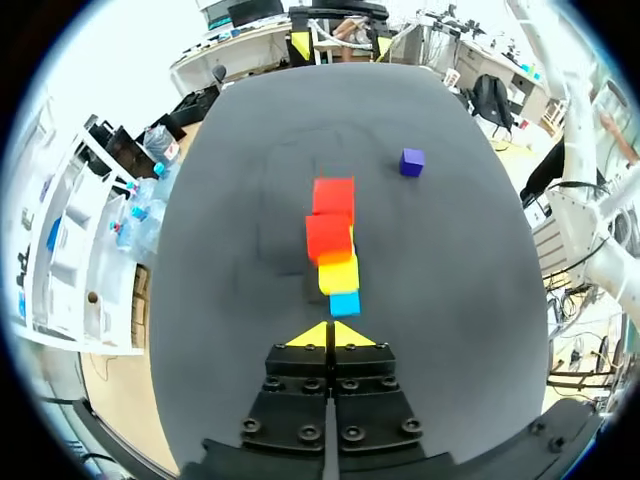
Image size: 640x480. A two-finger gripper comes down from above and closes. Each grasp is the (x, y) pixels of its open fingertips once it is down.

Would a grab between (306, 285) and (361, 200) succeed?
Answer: Yes

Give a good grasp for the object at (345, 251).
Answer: [[300, 243], [366, 239]]

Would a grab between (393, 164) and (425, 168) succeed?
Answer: Yes

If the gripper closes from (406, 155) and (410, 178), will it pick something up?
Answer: Yes

